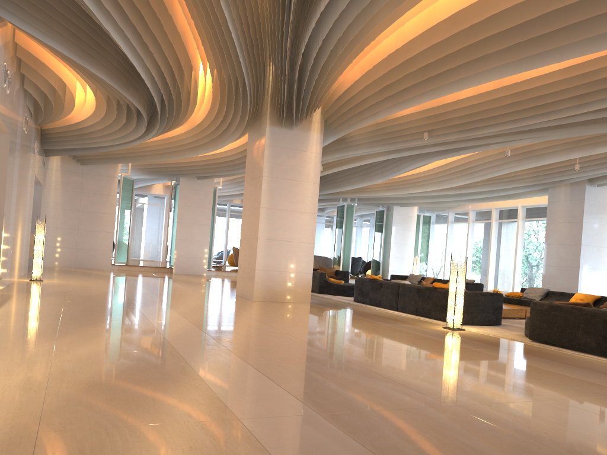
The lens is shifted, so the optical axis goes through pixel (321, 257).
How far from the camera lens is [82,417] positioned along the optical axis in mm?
2791

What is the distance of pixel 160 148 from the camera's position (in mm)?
15094

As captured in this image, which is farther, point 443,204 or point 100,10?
point 443,204

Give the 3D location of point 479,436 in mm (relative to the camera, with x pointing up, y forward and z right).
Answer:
(-1018, 2998, 898)

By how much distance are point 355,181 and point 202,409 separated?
15436 millimetres

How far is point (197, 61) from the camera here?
923cm

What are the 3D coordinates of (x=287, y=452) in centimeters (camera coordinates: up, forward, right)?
(-93, 252, -17)

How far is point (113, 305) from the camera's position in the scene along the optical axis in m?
7.95

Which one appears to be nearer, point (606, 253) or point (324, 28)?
point (324, 28)

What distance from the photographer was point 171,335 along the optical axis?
221 inches

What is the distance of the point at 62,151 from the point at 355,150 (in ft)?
30.9

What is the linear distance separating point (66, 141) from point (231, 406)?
45.3ft

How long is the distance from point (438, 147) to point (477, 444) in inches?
371

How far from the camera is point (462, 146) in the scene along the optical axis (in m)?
11.0

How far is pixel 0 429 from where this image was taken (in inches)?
99.7

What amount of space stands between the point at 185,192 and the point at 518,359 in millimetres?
15635

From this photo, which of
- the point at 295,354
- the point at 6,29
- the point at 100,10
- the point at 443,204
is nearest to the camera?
the point at 295,354

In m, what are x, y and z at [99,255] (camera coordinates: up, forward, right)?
(0.10, 18.34, -7.74)

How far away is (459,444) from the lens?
2829 millimetres

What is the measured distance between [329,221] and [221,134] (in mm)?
17861

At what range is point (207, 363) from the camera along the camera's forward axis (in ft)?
14.3

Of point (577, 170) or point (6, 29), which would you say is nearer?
point (6, 29)

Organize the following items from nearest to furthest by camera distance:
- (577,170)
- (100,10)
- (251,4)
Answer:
(100,10), (251,4), (577,170)
